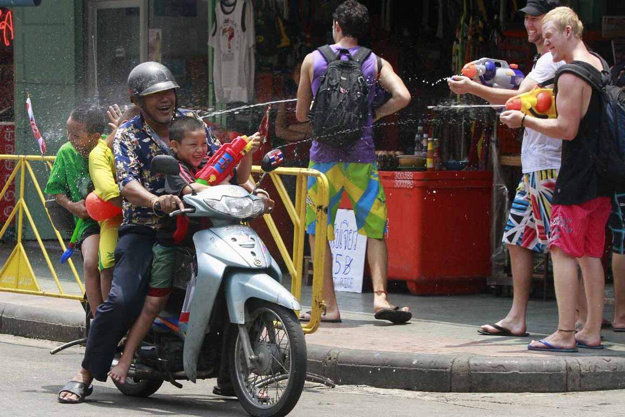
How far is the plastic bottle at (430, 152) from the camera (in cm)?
1921.9
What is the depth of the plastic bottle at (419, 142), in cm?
1981.2
